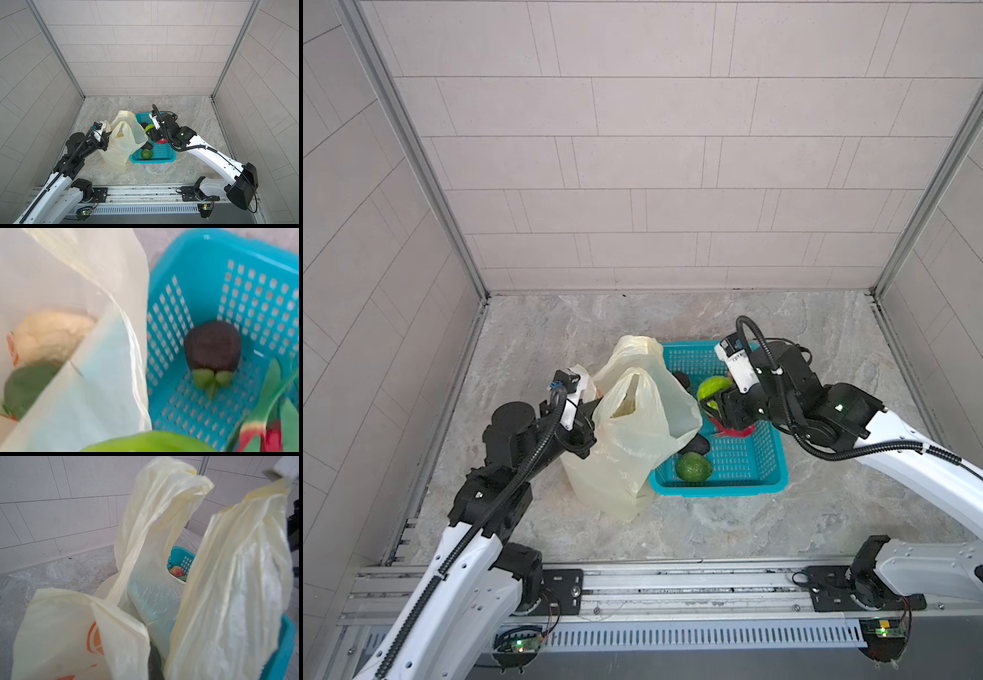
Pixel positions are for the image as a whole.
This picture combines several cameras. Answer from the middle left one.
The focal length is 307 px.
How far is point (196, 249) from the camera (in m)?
0.280
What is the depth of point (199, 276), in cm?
29.9
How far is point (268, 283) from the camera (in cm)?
27.0
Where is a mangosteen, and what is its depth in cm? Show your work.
Pixel: (211, 348)
Endpoints: (188, 368), (242, 348)
Apparent size = sqrt((242 - 188)^2 + (368 - 348)^2) = 58 px
Real size ≈ 5.5 cm
Depth = focal length * real size / apparent size = 307 * 5.5 / 58 = 29.1 cm
